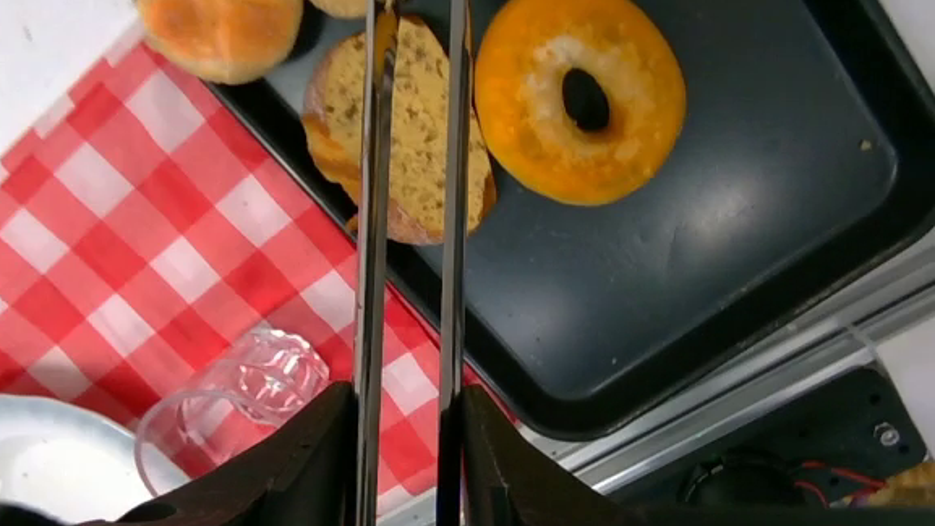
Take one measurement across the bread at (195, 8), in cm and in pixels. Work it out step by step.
Actual size: about 6.7 cm
Opposite edges: (138, 8), (302, 8)
Apparent size = 302 - 138 = 164 px
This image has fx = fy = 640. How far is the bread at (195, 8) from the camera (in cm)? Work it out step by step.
Distance = focal length * actual size / apparent size = 640 * 6.7 / 164 = 26.1 cm
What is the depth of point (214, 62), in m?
0.266
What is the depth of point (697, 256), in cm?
32.8
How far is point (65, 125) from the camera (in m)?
0.317
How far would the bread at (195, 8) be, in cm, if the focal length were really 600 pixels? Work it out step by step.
Distance = focal length * actual size / apparent size = 600 * 6.7 / 164 = 24.5 cm
